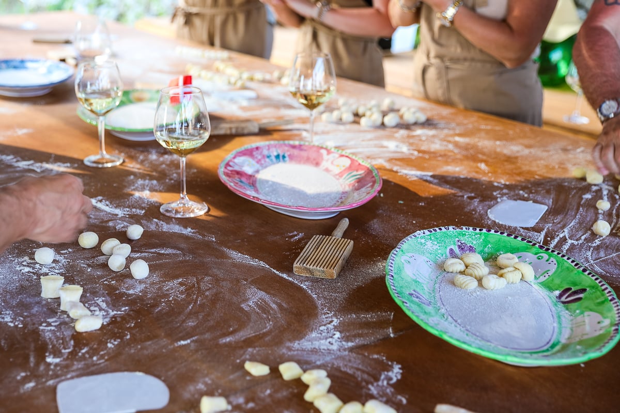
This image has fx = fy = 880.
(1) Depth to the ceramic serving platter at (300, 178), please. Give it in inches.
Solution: The ceramic serving platter at (300, 178) sits about 59.5 inches away.
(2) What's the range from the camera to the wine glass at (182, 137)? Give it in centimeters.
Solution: The depth is 134.4 centimeters.
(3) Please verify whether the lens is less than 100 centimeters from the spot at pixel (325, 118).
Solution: no
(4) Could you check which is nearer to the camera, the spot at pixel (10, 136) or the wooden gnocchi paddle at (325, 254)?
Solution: That's the wooden gnocchi paddle at (325, 254).
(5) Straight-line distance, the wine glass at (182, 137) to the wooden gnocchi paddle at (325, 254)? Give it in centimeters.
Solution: Around 28.7 centimeters.
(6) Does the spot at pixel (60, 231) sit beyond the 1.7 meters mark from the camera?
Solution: no
